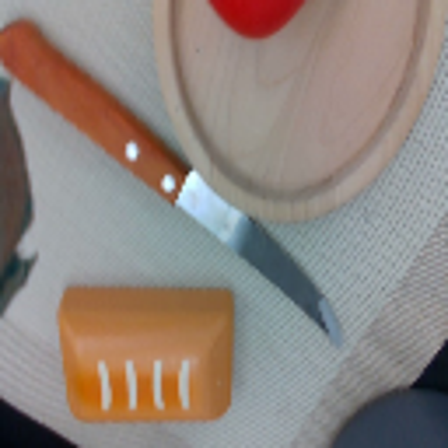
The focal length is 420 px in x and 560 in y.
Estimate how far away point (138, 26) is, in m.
0.191
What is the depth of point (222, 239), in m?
0.218
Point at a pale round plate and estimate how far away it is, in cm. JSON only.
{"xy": [295, 124], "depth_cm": 19.7}
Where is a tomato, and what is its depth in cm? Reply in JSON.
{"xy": [260, 19], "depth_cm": 14.6}
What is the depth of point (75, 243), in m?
0.225
